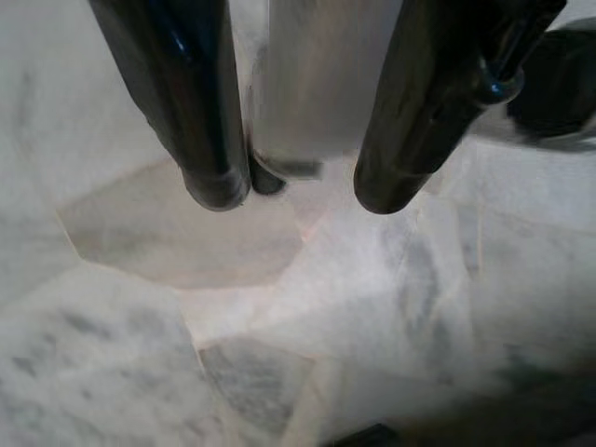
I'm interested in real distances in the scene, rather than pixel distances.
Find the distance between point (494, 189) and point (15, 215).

The segment joining point (494, 189) and point (15, 215) has a length of 0.775 metres.

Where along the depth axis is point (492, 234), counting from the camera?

Seen from the camera, point (492, 234) lies at a depth of 0.663 metres.

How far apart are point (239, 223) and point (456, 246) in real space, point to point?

Going straight from point (239, 223) to point (456, 246) covers 0.379 metres.

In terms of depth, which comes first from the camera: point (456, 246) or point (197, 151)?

Checking point (456, 246) against point (197, 151), the one with less depth is point (197, 151).

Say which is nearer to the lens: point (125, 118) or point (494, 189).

Of point (125, 118) and point (494, 189), the shallower in depth is point (125, 118).

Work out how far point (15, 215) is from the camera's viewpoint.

The camera sees point (15, 215) at a depth of 0.531 metres.

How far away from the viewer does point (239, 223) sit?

The camera sees point (239, 223) at a depth of 0.582 metres.

